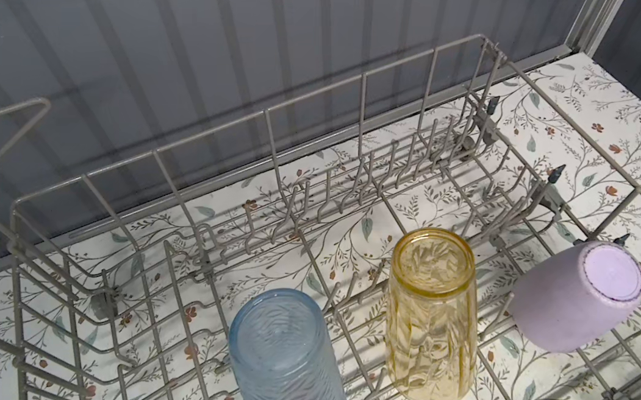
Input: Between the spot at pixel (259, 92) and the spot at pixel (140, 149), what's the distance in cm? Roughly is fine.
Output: Approximately 16cm
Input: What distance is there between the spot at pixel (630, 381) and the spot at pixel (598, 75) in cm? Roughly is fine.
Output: Approximately 47cm
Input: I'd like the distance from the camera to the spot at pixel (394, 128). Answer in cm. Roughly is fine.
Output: Approximately 61cm
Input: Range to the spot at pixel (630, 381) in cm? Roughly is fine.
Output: Approximately 38cm
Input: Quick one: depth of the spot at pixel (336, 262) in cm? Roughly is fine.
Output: Approximately 49cm
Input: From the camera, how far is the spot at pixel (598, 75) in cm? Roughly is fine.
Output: Approximately 65cm
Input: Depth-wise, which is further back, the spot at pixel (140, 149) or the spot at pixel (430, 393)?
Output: The spot at pixel (140, 149)
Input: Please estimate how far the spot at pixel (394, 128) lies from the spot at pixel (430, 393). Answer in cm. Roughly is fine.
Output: Approximately 36cm
